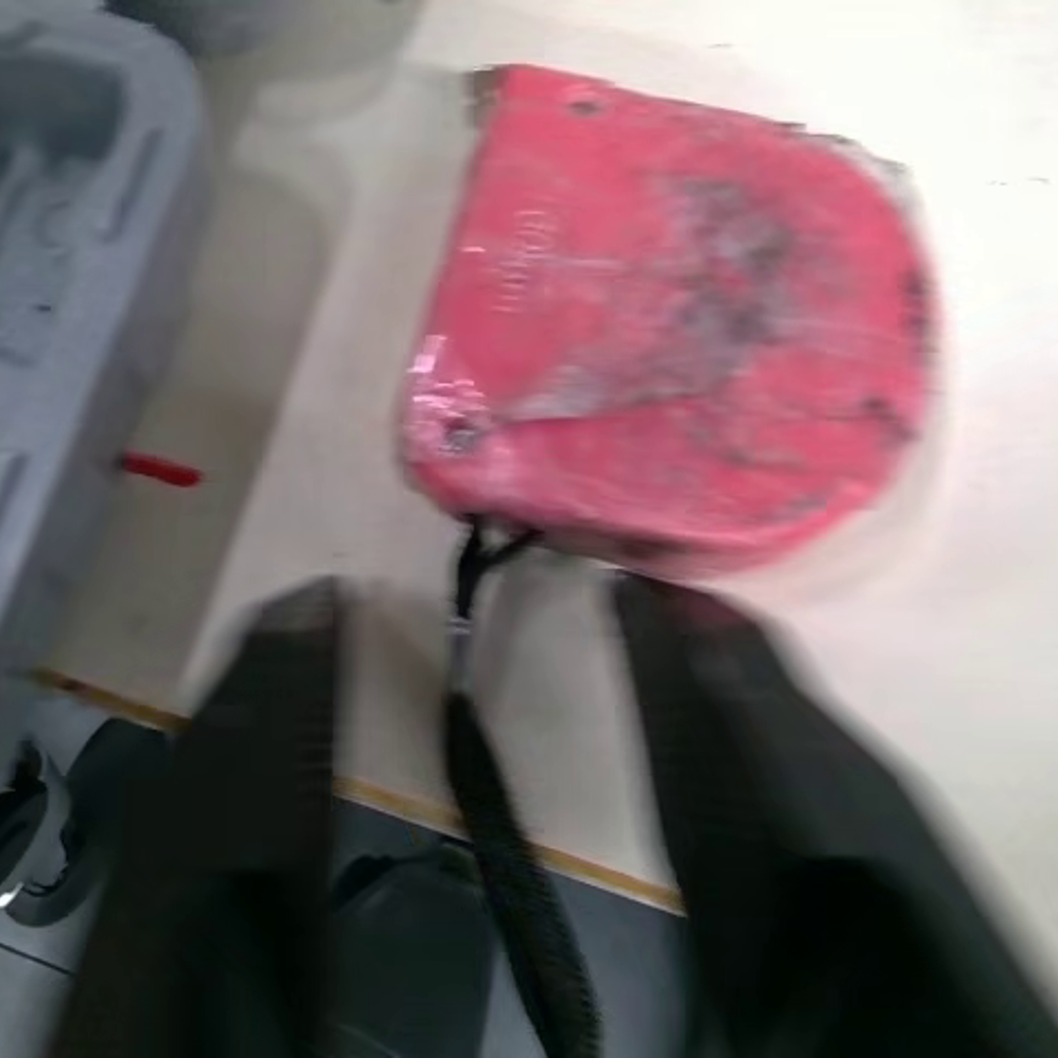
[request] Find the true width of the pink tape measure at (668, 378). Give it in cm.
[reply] 5.4 centimeters
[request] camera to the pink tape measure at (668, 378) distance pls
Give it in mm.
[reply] 88 millimeters
